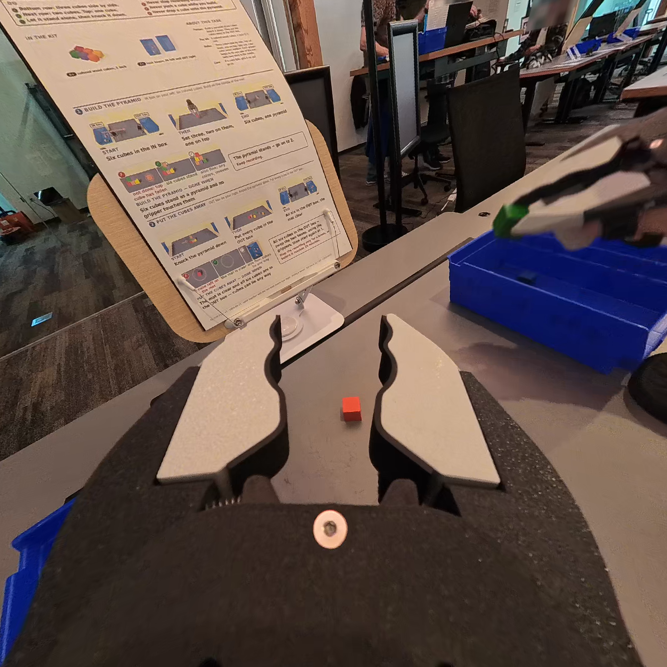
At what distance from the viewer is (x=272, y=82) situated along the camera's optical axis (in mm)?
403

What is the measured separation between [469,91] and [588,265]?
0.928 metres

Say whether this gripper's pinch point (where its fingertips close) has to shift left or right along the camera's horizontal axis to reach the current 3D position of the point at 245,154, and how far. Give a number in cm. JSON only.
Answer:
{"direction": "left", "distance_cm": 12.2}

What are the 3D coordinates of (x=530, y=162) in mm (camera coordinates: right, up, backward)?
(2191, 1902, -3111)

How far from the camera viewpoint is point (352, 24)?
4.014m

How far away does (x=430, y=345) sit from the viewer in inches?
4.13

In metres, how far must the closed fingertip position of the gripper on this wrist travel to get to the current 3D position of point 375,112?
2.083

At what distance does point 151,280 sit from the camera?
357 millimetres

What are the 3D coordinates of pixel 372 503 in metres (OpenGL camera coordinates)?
(0.047, -0.202, -0.332)

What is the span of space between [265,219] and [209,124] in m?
0.131

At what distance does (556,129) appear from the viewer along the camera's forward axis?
3830 millimetres

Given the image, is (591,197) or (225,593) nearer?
(225,593)

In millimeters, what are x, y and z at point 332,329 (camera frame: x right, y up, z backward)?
(-2, 9, -564)

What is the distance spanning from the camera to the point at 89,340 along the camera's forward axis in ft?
6.726

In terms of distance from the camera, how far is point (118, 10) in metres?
0.333

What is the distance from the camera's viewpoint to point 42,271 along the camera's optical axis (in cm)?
333.1

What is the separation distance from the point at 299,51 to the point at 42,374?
3.140m

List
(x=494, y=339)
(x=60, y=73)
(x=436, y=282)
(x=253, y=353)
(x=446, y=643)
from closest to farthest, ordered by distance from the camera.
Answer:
(x=446, y=643) → (x=253, y=353) → (x=60, y=73) → (x=494, y=339) → (x=436, y=282)

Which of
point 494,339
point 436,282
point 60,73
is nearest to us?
point 60,73

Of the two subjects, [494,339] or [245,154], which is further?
[494,339]

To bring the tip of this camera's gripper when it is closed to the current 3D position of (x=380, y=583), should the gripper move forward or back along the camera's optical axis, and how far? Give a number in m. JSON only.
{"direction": "back", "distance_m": 0.101}

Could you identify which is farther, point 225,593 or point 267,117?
point 267,117

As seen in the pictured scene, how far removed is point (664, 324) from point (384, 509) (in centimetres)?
55.0

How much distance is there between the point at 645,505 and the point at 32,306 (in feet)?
13.170

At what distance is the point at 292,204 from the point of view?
435 mm

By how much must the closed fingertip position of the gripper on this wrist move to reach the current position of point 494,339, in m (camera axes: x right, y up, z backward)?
(0.277, -0.019, -0.336)

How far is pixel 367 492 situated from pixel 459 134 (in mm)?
1265
